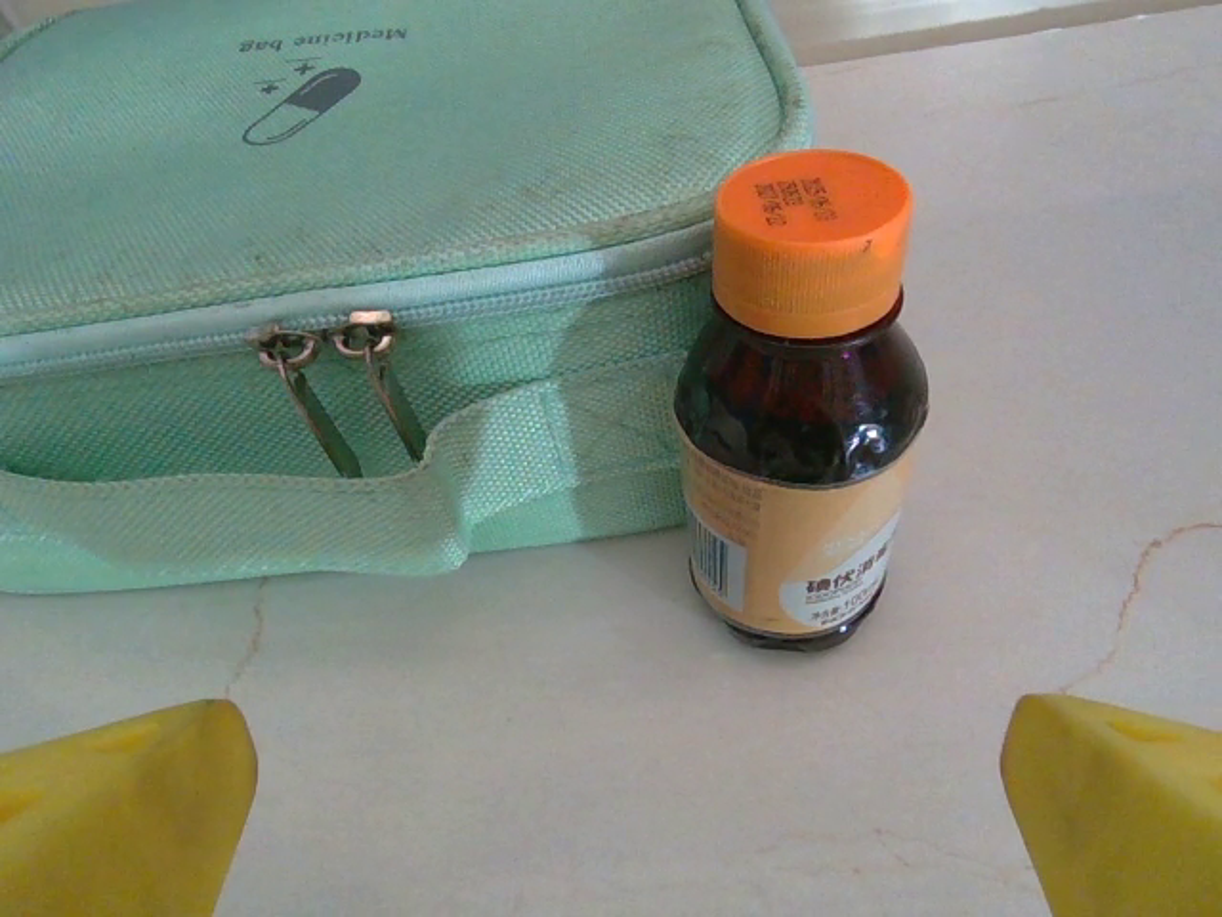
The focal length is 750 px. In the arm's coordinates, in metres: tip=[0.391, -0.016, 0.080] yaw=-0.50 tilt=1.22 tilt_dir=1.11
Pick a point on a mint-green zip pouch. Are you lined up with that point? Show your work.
Mint-green zip pouch: at (344, 251)
Going straight down, the gripper lands at: (666, 885)
Gap right in the image ~ -0.049 m
Gap up in the image ~ 0.084 m
Image right, in the arm's axes = (cos(yaw), sin(yaw)) = (cos(-0.50), sin(-0.50)) = (0.878, -0.479)
Image up, in the arm's axes = (-sin(yaw), cos(yaw)) = (0.479, 0.878)
Move = gap right * image right + gap up * image up = -0.049 * (0.878, -0.479) + 0.084 * (0.479, 0.878) = (-0.003, 0.097) m
Goal = tip + move = (0.391, -0.016) + (-0.003, 0.097) = (0.388, 0.081) m
Length of the move = sqrt((-0.003)**2 + 0.097**2) = 0.097 m
Lined up (within 0.02 m)? 0.097 >= 0.02, so no
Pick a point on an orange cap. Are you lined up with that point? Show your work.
Orange cap: at (810, 258)
Going straight down, the gripper lands at: (666, 885)
Gap right in the image ~ 0.029 m
Gap up in the image ~ 0.050 m
Image right, in the arm's axes = (cos(yaw), sin(yaw)) = (cos(-0.50), sin(-0.50)) = (0.878, -0.479)
Image up, in the arm's axes = (-sin(yaw), cos(yaw)) = (0.479, 0.878)
Move = gap right * image right + gap up * image up = 0.029 * (0.878, -0.479) + 0.050 * (0.479, 0.878) = (0.049, 0.030) m
Goal = tip + move = (0.391, -0.016) + (0.049, 0.030) = (0.440, 0.014) m
Length of the move = sqrt(0.049**2 + 0.030**2) = 0.057 m
Lined up (within 0.02 m)? 0.057 >= 0.02, so no
